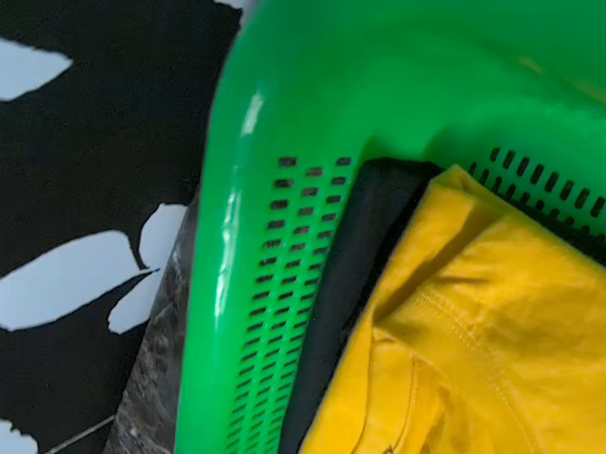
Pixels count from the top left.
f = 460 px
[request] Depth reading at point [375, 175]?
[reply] Approx. 17.1 cm
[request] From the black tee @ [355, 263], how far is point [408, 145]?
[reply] Approx. 4.8 cm
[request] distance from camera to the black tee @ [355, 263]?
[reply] Approx. 18.1 cm
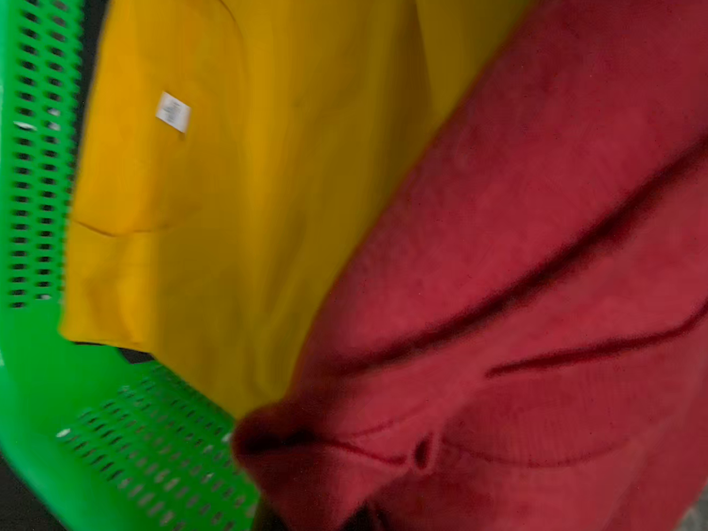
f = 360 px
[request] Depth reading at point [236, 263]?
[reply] Approx. 16.3 cm
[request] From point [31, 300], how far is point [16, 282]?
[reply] Approx. 1.0 cm
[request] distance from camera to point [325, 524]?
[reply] Approx. 6.5 cm
